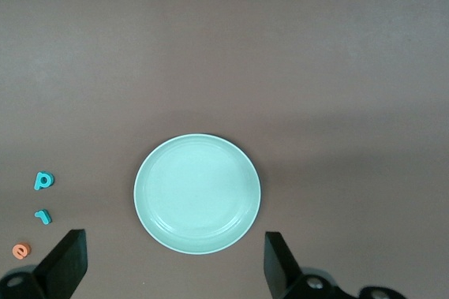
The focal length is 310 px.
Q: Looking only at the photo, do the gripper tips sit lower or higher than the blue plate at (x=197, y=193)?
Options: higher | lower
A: lower
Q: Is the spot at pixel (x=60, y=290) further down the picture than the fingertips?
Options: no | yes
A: yes
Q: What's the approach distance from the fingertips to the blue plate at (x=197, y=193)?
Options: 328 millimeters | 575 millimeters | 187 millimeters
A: 328 millimeters
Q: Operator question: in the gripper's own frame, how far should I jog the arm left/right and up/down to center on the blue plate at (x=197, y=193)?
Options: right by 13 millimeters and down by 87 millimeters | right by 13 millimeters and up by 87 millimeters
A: right by 13 millimeters and down by 87 millimeters
